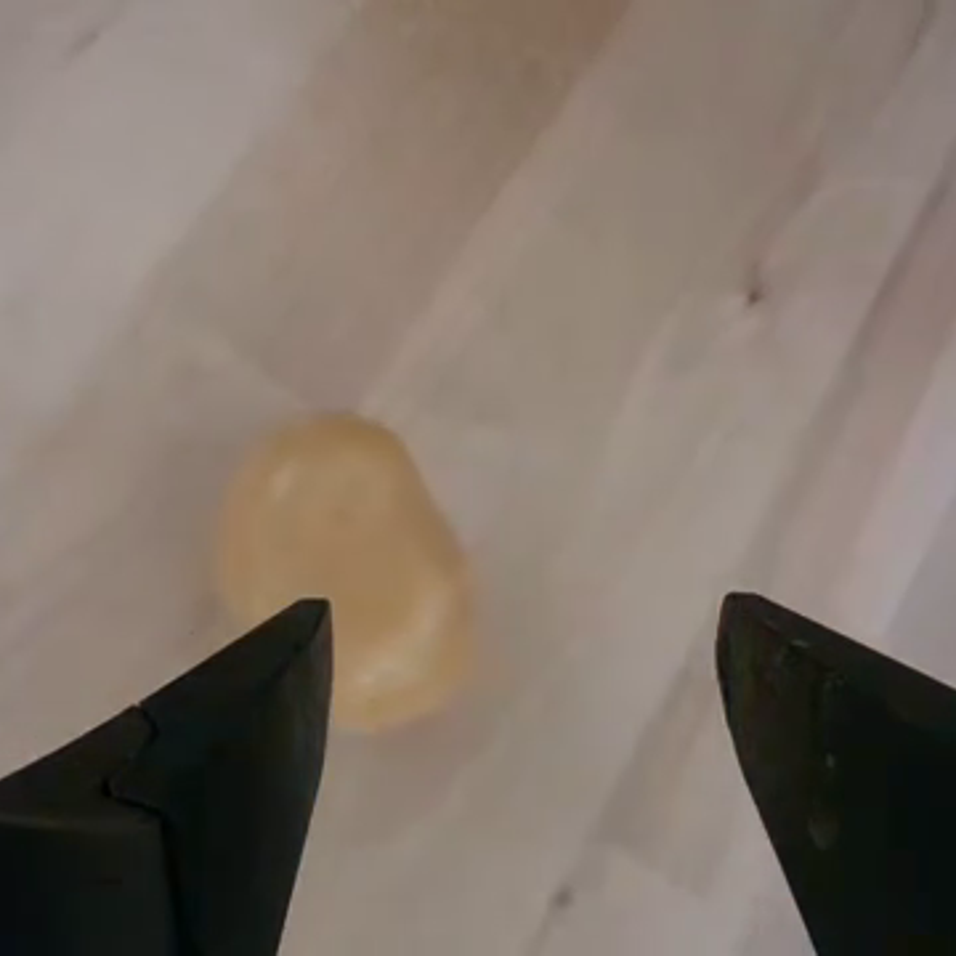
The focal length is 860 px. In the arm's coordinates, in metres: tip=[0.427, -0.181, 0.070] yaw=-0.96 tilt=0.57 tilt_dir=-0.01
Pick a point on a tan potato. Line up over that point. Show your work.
Tan potato: pixel (333, 529)
Going straight down, the gripper lands at: (414, 623)
Gap right in the image ≈ -0.014 m
Gap up in the image ≈ 0.015 m
Image right, in the arm's axes = (cos(yaw), sin(yaw)) = (cos(-0.96), sin(-0.96)) = (0.574, -0.819)
Image up, in the arm's axes = (-sin(yaw), cos(yaw)) = (0.819, 0.574)
Move = gap right × image right + gap up × image up = -0.014 × (0.574, -0.819) + 0.015 × (0.819, 0.574) = (0.004, 0.020) m
Target = tip + move = (0.427, -0.181) + (0.004, 0.020) = (0.431, -0.161) m
Distance to move = √(0.004² + 0.020²) = 0.02040 m
Lined up already (within 0.02 m)? 0.02040 ≥ 0.02, so no
